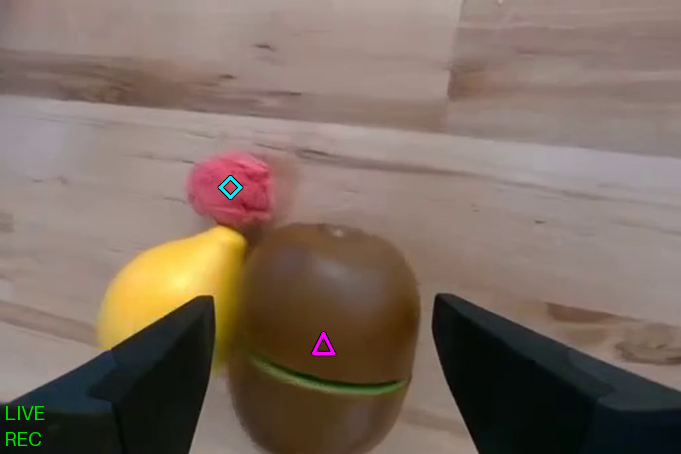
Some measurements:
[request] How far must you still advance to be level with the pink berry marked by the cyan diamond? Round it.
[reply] about 3 cm
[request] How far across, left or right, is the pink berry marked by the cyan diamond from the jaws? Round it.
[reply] 3 cm left
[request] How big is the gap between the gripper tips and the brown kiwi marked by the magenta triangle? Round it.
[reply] about 1 cm
